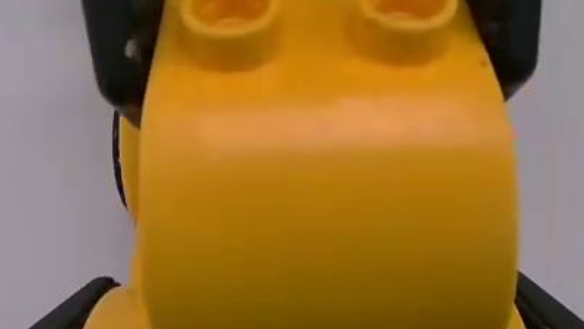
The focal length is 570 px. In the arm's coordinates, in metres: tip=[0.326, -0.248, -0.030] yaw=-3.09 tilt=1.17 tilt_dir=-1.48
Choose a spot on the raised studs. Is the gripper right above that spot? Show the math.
Raised studs: pixel (229, 12)
Where the gripper would land: (305, 306)
Gap right in the image ≈ -0.002 m
Gap up in the image ≈ 0.010 m
Image right, in the arm's axes = (cos(yaw), sin(yaw)) = (cos(-3.09), sin(-3.09)) = (-0.999, -0.052)
Image up, in the arm's axes = (-sin(yaw), cos(yaw)) = (0.052, -0.999)
Move = gap right × image right + gap up × image up = -0.002 × (-0.999, -0.052) + 0.010 × (0.052, -0.999) = (0.003, -0.010) m
Target = tip + move = (0.326, -0.248) + (0.003, -0.010) = (0.329, -0.258) m
Length of the move = √(0.003² + (-0.010)²) = 0.010 m
Lined up (within 0.02 m)? 0.010 < 0.02, so yes
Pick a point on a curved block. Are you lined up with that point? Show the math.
Curved block: pixel (329, 233)
Where the gripper would land: (305, 306)
Gap right in the image ≈ 0.006 m
Gap up in the image ≈ -0.012 m, after correcting for the viewing angle (in raw pixels, the point is above the landing spot)
Image right, in the arm's axes = (cos(yaw), sin(yaw)) = (cos(-3.09), sin(-3.09)) = (-0.999, -0.052)
Image up, in the arm's axes = (-sin(yaw), cos(yaw)) = (0.052, -0.999)
Move = gap right × image right + gap up × image up = 0.006 × (-0.999, -0.052) + (-0.012) × (0.052, -0.999) = (-0.007, 0.012) m
Target = tip + move = (0.326, -0.248) + (-0.007, 0.012) = (0.319, -0.236) m
Length of the move = √((-0.007)² + 0.012²) = 0.014 m
Lined up (within 0.02 m)? 0.014 < 0.02, so yes
